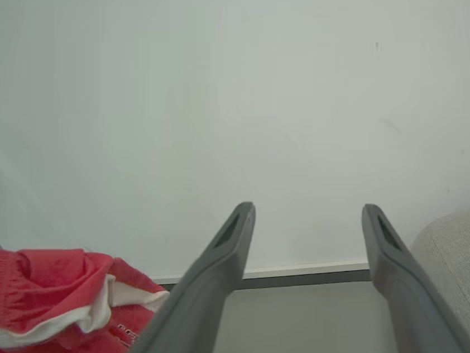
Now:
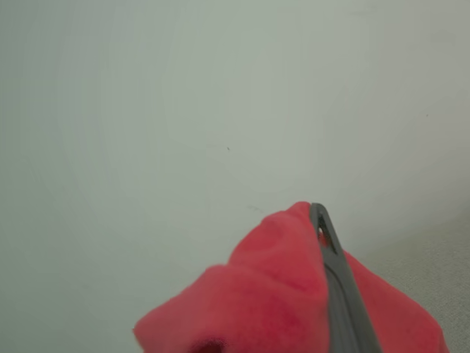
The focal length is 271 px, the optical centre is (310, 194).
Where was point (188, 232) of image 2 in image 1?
[309, 139]
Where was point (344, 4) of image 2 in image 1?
out of view
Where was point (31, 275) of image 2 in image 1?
[164, 157]
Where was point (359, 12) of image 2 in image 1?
out of view
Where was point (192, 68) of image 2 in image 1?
out of view
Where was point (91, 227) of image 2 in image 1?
[219, 117]
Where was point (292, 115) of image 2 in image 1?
[460, 4]
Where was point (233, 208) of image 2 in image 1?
[361, 119]
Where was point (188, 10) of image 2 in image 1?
out of view
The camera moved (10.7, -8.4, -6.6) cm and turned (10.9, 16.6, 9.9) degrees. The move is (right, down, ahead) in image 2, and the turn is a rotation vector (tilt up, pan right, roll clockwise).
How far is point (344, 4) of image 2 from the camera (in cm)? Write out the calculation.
Same point in image 1: out of view, so can't triangulate
Depth by eye ≈ 61.7 cm
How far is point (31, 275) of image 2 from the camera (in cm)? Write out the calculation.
Same point in image 1: (164, 157)
Lens distortion: too large to triangulate
Depth by eye ≈ 59.3 cm
